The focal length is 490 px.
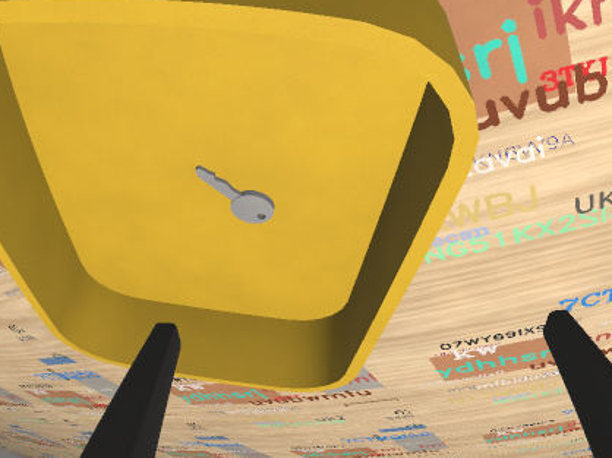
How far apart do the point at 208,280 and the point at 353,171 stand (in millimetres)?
117

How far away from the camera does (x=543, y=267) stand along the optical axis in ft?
0.79

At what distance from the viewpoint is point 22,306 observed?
335 millimetres

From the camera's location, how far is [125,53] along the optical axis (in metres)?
0.15

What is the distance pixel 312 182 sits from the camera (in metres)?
0.20

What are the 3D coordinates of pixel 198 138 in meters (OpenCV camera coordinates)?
(-0.042, -0.036, 0.186)

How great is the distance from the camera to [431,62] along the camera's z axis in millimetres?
102

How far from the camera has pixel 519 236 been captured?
0.731 ft

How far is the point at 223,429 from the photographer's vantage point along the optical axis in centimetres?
55.7

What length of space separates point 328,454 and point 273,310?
42.8 centimetres

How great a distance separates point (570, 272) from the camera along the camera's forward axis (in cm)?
24.4

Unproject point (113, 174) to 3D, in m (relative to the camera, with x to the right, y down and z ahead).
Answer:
(-0.086, -0.024, 0.206)

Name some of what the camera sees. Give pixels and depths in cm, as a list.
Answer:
- key [243, 201]: 20.9 cm
- tray [167, 103]: 17.3 cm
